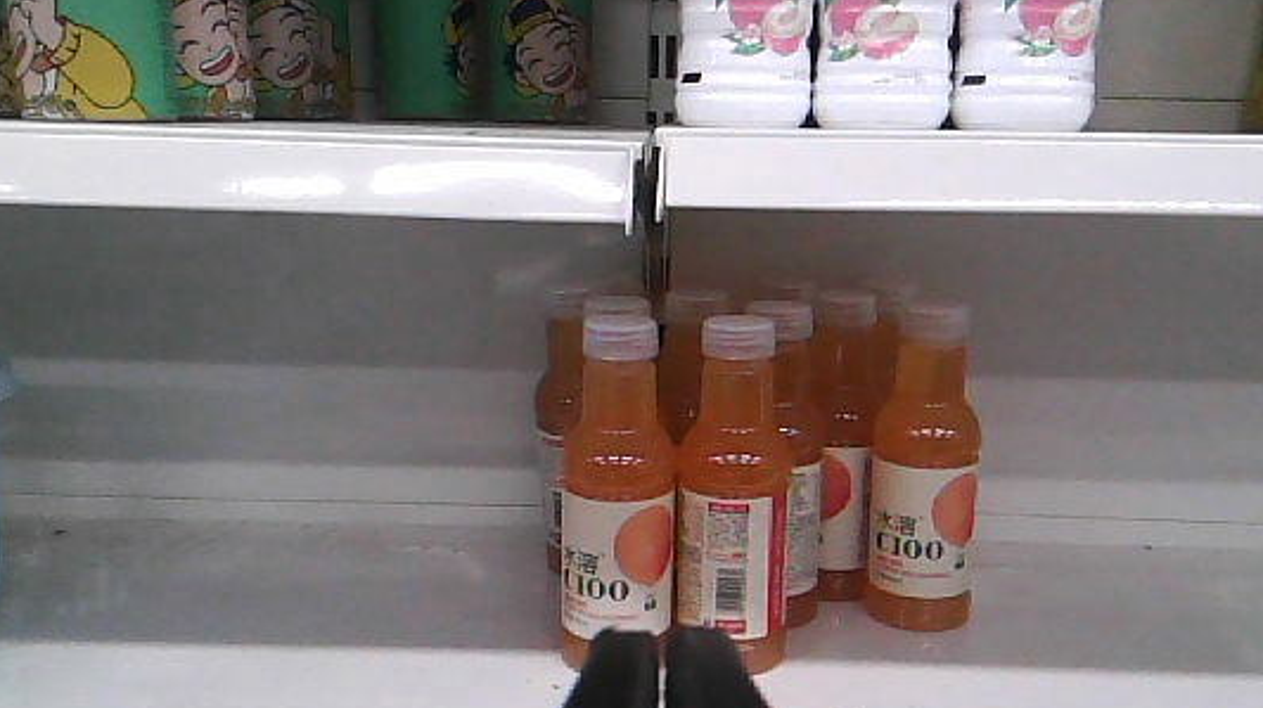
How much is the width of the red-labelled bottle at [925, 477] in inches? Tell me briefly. About 2.4 in, judging by the image.
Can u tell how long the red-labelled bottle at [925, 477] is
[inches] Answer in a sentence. It's 7.7 in long.
